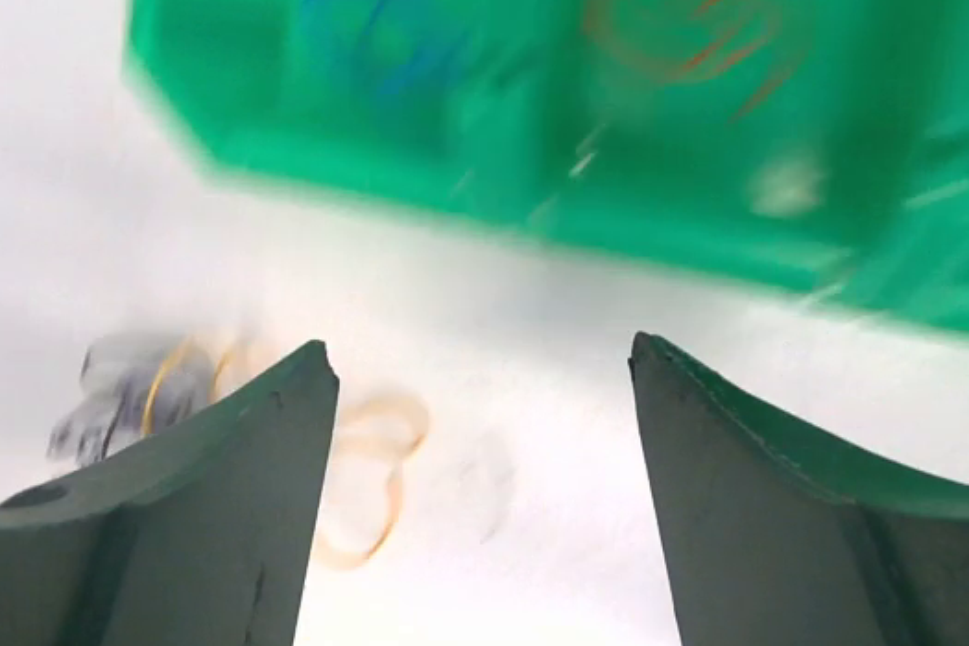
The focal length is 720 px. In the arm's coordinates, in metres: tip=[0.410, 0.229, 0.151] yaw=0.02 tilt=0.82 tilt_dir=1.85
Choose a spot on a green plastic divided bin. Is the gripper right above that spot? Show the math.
Green plastic divided bin: pixel (759, 48)
Going straight down, the gripper lands at: (579, 280)
Gap right in the picture ≈ 0.063 m
Gap up in the picture ≈ 0.081 m
Picture right, in the arm's axes = (cos(yaw), sin(yaw)) = (cos(0.02), sin(0.02)) = (1.000, 0.020)
Picture up, in the arm's axes = (-sin(yaw), cos(yaw)) = (-0.020, 1.000)
Move = gap right × picture right + gap up × picture up = 0.063 × (1.000, 0.020) + 0.081 × (-0.020, 1.000) = (0.061, 0.082) m
New position = tip + move = (0.410, 0.229) + (0.061, 0.082) = (0.471, 0.311) m
Length of the move = √(0.061² + 0.082²) = 0.102 m
Lined up (within 0.02 m)? 0.102 ≥ 0.02, so no
